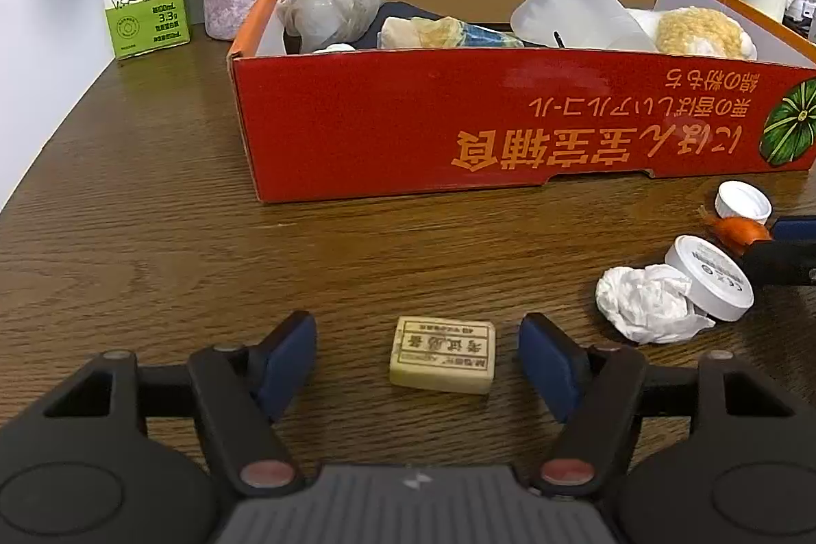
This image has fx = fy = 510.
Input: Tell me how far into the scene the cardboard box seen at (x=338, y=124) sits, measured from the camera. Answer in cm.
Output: 20.2 cm
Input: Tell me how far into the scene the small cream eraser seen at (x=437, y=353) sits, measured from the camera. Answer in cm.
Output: 15.1 cm
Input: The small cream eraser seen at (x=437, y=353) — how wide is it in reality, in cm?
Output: 3.1 cm
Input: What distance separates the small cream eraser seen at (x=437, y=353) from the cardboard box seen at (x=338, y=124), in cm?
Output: 9.9 cm
